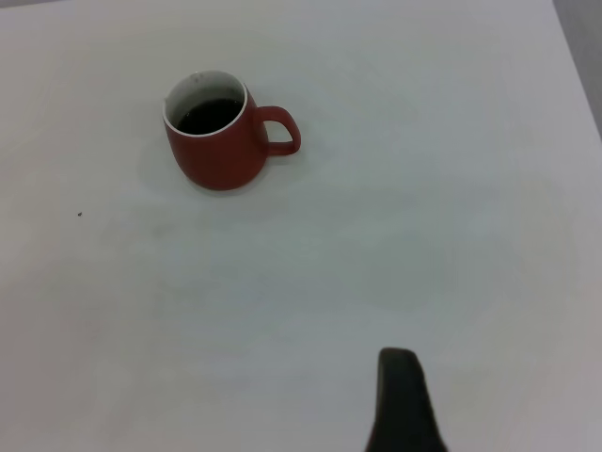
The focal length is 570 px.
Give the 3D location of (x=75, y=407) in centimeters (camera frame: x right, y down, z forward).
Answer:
(-18.8, 15.0, 49.2)

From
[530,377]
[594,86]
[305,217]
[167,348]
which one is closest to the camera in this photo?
[530,377]

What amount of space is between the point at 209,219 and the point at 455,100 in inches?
11.27

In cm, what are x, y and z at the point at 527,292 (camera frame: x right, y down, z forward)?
(20.0, 5.3, 49.9)

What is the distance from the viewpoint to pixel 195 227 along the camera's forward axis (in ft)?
1.85

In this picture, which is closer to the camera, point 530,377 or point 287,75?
point 530,377

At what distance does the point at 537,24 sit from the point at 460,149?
19.5 centimetres

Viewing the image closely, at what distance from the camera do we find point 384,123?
0.60 meters

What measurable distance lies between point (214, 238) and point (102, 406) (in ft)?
0.58

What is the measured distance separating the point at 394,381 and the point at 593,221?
1.601 ft

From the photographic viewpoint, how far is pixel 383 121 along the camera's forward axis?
603 mm

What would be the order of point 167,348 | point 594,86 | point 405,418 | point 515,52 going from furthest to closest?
point 594,86 > point 515,52 > point 167,348 > point 405,418

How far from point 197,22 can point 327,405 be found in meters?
0.48

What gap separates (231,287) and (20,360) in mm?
198

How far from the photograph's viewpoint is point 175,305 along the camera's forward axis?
52.8 cm

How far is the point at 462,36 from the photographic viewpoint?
2.122 ft

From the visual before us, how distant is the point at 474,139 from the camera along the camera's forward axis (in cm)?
57.9

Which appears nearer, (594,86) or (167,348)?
(167,348)

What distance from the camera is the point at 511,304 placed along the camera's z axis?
0.49m

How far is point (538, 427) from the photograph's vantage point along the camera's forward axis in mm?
447

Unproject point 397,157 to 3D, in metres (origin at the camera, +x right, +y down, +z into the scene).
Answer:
(0.103, -0.074, 0.579)

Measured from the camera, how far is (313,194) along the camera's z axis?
1.866 feet

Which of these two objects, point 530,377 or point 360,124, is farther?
point 360,124
